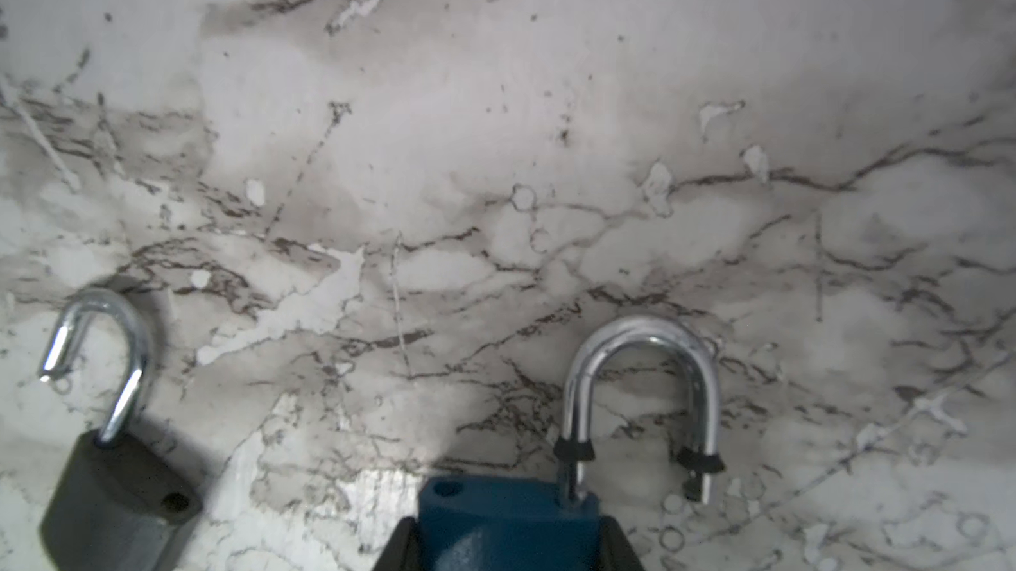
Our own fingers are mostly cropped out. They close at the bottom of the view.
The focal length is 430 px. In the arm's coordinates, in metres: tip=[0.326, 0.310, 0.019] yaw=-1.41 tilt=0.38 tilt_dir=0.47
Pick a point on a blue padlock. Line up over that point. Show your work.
Blue padlock: pixel (509, 534)
Going straight down, the gripper lands at: (510, 543)
Gap right in the picture ≈ 0.001 m
Gap up in the picture ≈ 0.009 m
Picture right, in the arm's axes = (cos(yaw), sin(yaw)) = (cos(-1.41), sin(-1.41)) = (0.160, -0.987)
Picture up, in the arm's axes = (-sin(yaw), cos(yaw)) = (0.987, 0.160)
Move = gap right × picture right + gap up × picture up = 0.001 × (0.160, -0.987) + 0.009 × (0.987, 0.160) = (0.009, 0.000) m
New position = tip + move = (0.326, 0.310) + (0.009, 0.000) = (0.335, 0.310) m
Length of the move = √(0.009² + 0.000²) = 0.009 m
Lined up to begin with (within 0.02 m)? 0.009 < 0.02, so yes
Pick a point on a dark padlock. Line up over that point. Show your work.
Dark padlock: pixel (124, 507)
Going straight down, the gripper lands at: (510, 543)
Gap right in the picture ≈ -0.086 m
Gap up in the picture ≈ 0.006 m
Picture right, in the arm's axes = (cos(yaw), sin(yaw)) = (cos(-1.41), sin(-1.41)) = (0.160, -0.987)
Picture up, in the arm's axes = (-sin(yaw), cos(yaw)) = (0.987, 0.160)
Move = gap right × picture right + gap up × picture up = -0.086 × (0.160, -0.987) + 0.006 × (0.987, 0.160) = (-0.008, 0.086) m
New position = tip + move = (0.326, 0.310) + (-0.008, 0.086) = (0.318, 0.396) m
Length of the move = √((-0.008)² + 0.086²) = 0.086 m
Lined up to begin with (within 0.02 m)? 0.086 ≥ 0.02, so no
